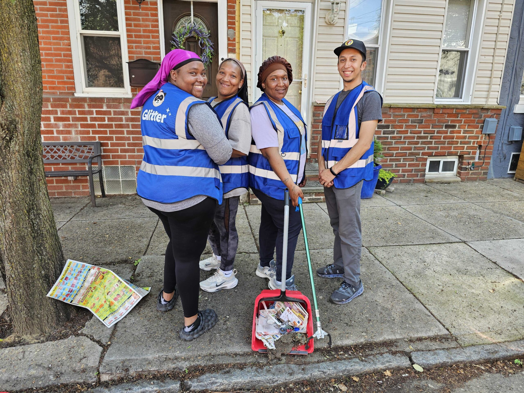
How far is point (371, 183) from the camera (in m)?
2.838
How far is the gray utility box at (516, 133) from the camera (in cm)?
660.2
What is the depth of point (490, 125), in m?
6.367
